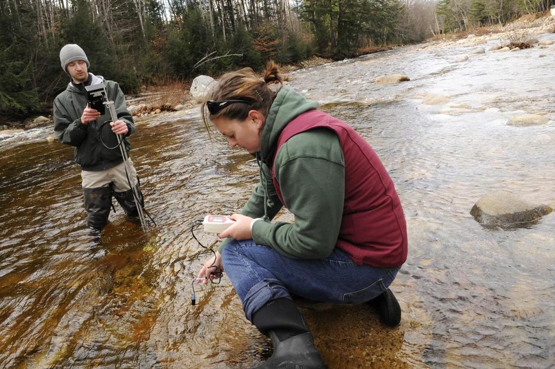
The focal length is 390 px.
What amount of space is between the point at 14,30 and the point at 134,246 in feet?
63.5

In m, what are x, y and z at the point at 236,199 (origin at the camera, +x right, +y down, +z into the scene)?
(-0.46, 0.17, 4.28)

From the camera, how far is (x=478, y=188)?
3.48m

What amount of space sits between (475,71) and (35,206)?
459 inches

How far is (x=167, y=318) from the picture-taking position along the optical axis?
92.0 inches

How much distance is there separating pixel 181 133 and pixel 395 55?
71.7 ft

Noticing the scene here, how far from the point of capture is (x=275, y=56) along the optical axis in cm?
3178

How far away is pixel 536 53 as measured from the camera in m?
12.8

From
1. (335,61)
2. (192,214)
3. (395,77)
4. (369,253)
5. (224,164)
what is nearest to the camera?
(369,253)

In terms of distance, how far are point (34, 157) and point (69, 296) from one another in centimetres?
691

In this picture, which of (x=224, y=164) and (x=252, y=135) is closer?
(x=252, y=135)

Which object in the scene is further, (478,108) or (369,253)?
(478,108)

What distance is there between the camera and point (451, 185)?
3648 millimetres

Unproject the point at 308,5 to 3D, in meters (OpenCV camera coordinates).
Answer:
(3.24, -18.98, 40.84)

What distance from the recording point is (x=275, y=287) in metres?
1.69

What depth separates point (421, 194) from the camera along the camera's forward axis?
358 cm

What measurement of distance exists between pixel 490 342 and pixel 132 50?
2812 cm

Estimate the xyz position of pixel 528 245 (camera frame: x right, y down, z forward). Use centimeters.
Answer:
(162, 39, 249)

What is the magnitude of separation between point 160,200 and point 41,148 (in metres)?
6.55

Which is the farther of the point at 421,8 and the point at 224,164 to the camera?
the point at 421,8

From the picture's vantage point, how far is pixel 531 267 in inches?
89.2

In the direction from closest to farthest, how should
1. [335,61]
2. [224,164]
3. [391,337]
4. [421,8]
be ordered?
1. [391,337]
2. [224,164]
3. [335,61]
4. [421,8]

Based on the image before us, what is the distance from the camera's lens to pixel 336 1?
41.2m
